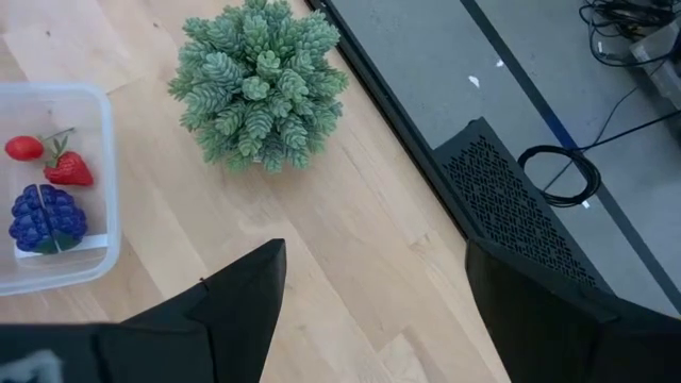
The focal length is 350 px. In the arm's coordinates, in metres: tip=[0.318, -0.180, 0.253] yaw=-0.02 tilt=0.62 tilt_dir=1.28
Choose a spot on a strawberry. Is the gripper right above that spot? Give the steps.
Strawberry: at (65, 168)
Spot straight below the gripper: (304, 269)
Offset right in the picture ≈ -0.222 m
Offset up in the picture ≈ 0.085 m
Picture right, in the arm's axes = (cos(yaw), sin(yaw)) = (cos(-0.02), sin(-0.02)) = (1.000, -0.020)
Picture up, in the arm's axes = (-sin(yaw), cos(yaw)) = (0.020, 1.000)
Move = offset right × picture right + offset up × picture up = -0.222 × (1.000, -0.020) + 0.085 × (0.020, 1.000) = (-0.220, 0.089) m
Goal = tip + move = (0.318, -0.180) + (-0.220, 0.089) = (0.098, -0.091) m
Distance to move = √((-0.220)² + 0.089²) = 0.237 m
Lined up (within 0.02 m)? 0.237 ≥ 0.02, so no
